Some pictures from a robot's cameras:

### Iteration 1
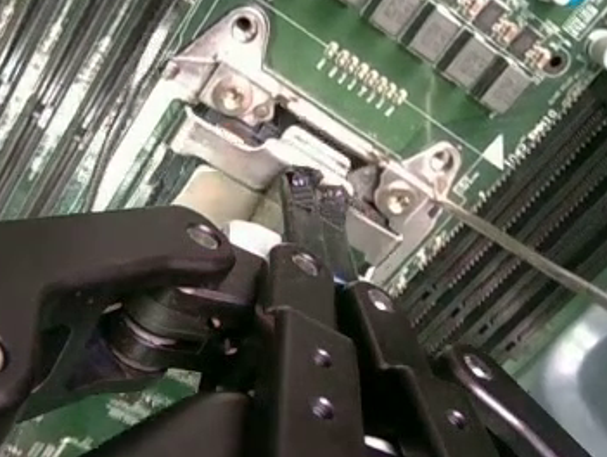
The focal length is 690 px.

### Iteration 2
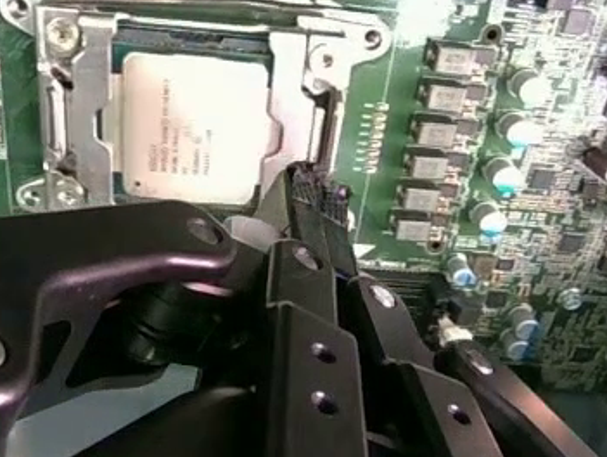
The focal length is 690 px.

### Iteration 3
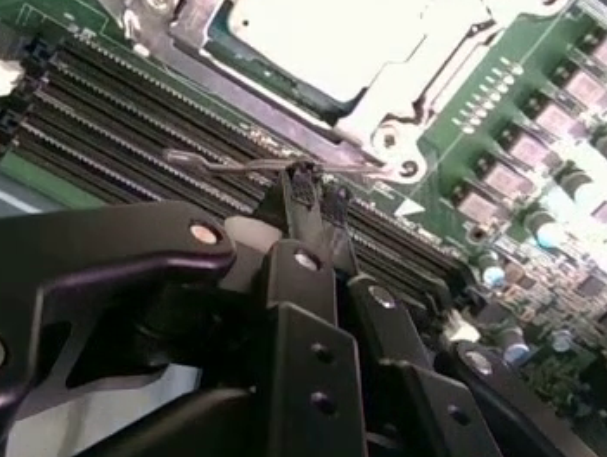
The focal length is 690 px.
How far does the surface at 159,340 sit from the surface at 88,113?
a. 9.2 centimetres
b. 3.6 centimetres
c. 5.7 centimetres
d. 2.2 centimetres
a
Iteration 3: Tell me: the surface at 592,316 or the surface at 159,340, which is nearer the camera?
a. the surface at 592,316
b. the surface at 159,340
b
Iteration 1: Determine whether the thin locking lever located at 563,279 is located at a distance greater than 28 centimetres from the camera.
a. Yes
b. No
b
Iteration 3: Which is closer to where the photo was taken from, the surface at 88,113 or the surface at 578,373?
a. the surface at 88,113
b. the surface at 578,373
a
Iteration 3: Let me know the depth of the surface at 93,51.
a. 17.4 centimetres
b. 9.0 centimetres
a
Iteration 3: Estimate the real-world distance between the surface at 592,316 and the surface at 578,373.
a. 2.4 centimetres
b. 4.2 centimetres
a
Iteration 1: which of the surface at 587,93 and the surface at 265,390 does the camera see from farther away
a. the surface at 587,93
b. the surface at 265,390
a
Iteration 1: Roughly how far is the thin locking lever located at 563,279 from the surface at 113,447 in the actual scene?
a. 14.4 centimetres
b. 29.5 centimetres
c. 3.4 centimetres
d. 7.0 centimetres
a
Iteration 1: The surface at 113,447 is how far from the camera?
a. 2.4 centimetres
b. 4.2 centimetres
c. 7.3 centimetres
c
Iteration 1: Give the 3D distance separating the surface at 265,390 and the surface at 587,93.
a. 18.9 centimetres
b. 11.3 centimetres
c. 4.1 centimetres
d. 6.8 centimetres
b
